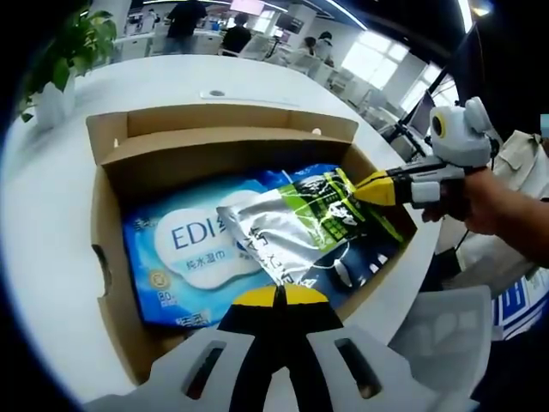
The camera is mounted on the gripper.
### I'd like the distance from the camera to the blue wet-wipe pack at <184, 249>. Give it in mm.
127

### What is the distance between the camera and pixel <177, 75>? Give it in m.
0.382

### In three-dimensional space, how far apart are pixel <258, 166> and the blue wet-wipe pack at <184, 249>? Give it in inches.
4.3

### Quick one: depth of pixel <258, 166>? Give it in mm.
184

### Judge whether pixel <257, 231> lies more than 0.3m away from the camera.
No.

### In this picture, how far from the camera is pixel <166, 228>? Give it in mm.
130

